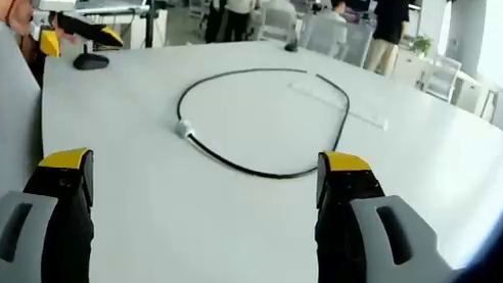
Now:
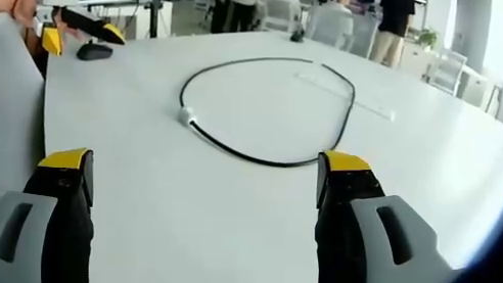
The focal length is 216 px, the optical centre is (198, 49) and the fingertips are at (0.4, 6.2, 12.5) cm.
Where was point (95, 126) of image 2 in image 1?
[93, 137]
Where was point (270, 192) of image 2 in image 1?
[267, 203]
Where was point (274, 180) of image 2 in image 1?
[271, 190]
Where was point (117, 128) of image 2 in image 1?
[114, 139]
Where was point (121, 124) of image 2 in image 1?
[118, 135]
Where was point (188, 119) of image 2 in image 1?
[185, 132]
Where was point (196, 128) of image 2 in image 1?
[194, 140]
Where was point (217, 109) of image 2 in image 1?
[213, 121]
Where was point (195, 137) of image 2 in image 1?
[193, 149]
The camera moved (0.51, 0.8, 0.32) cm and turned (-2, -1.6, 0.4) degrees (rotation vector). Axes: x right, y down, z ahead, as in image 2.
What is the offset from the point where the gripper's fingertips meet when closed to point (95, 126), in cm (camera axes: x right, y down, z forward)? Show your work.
In image 1: (93, 137)
Lens distortion: too large to triangulate
Estimated depth ≈ 27.1 cm
Right of the camera ≈ -14.7 cm
Down from the camera ≈ 10.9 cm
Offset = (right, down, depth) - fingertips = (-14.7, 10.9, 27.1) - (0.4, 6.2, 12.5) = (-15.1, 4.7, 14.6) cm
Between the fingers? no
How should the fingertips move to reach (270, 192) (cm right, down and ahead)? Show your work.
In image 1: (267, 203)
Lens distortion: too large to triangulate
Estimated depth ≈ 19.0 cm
Right of the camera ≈ 7.9 cm
Down from the camera ≈ 15.7 cm
Offset = (right, down, depth) - fingertips = (7.9, 15.7, 19.0) - (0.4, 6.2, 12.5) = (7.5, 9.5, 6.5) cm
Between the fingers? no
